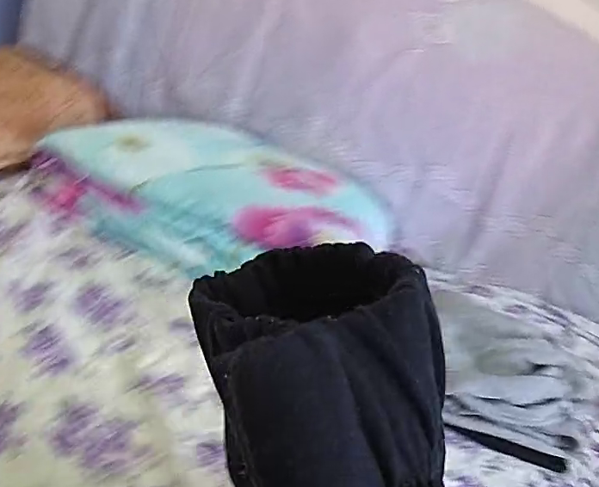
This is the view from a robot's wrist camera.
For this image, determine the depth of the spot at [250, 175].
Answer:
About 75.1 centimetres.
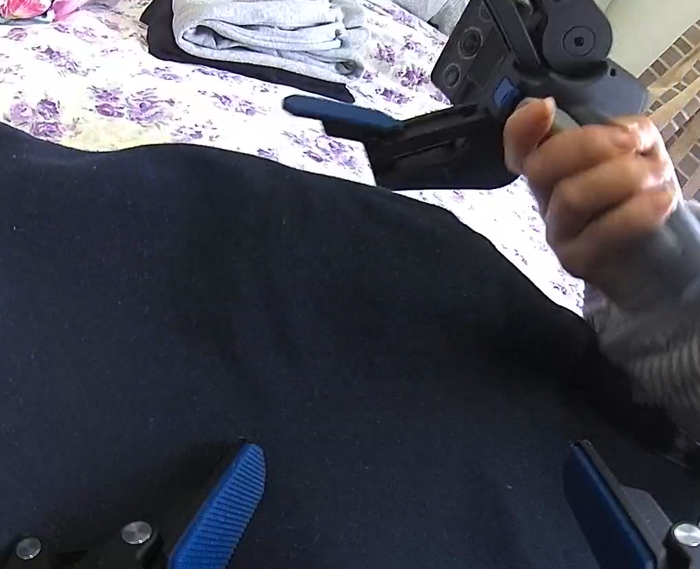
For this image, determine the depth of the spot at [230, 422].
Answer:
About 11.8 centimetres.
